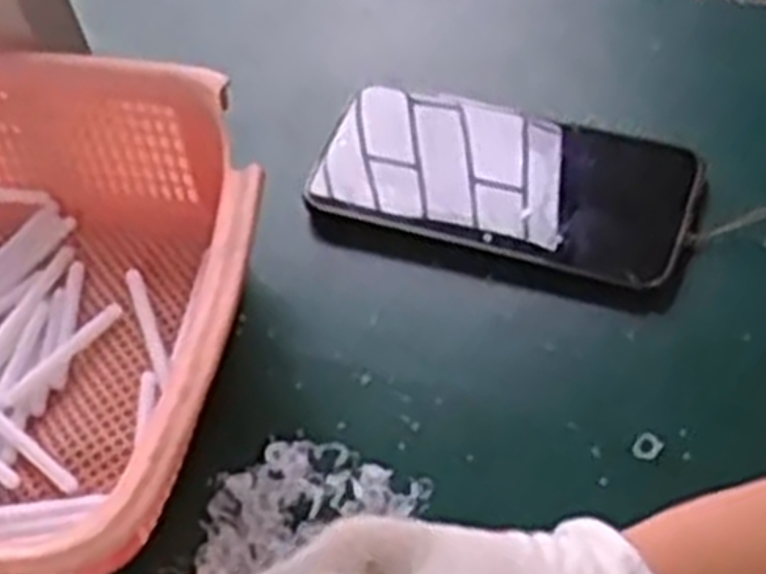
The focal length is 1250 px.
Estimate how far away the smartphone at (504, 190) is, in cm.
54.3
